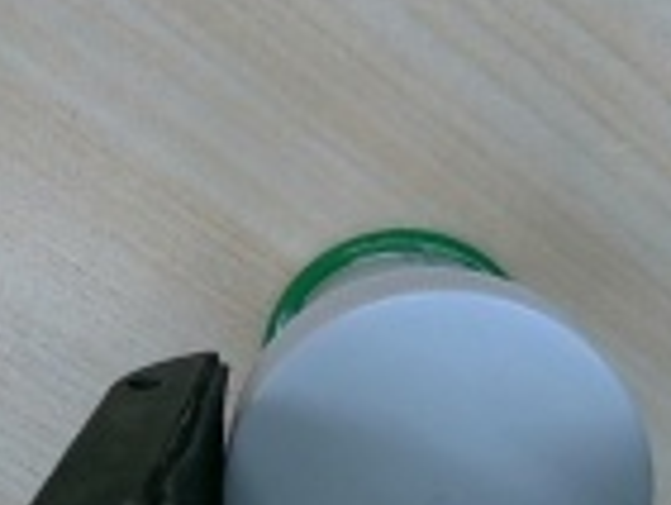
Question: Give the depth of pixel [502, 335] relative to the camera. Answer in millimeters.
Answer: about 75 millimeters

Question: Need to know if pixel [107, 178] is further from the camera than pixel [97, 440]. (yes/no)
Answer: yes

Question: Which has the lower depth value, pixel [311, 369] or pixel [21, 469]?
Answer: pixel [311, 369]

Question: Give me the range from the camera to pixel [159, 116]. Answer in millimeters.
Answer: about 142 millimeters

Question: Length of the straight line joining pixel [97, 440] and pixel [159, 116]? Answer in millimeters.
Answer: about 68 millimeters

Question: What distance is pixel [625, 50] from the camera at? Answer in millimeters.
Answer: about 140 millimeters

